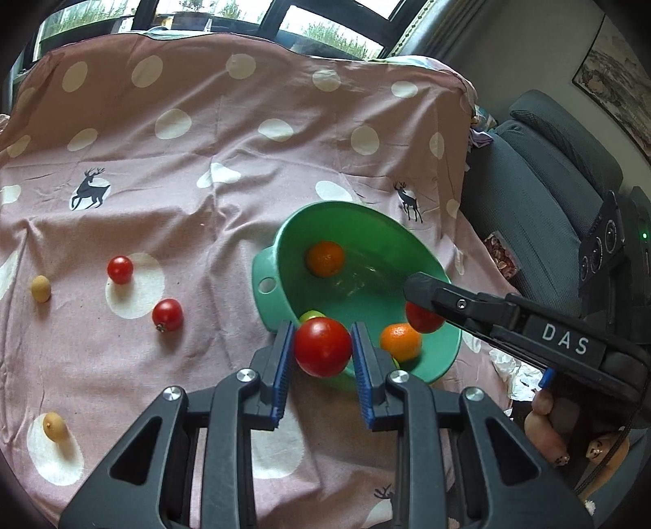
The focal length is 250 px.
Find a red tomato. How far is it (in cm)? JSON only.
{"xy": [322, 347], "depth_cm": 10.7}
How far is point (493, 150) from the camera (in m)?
0.63
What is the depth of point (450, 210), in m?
0.59
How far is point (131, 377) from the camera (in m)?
0.14
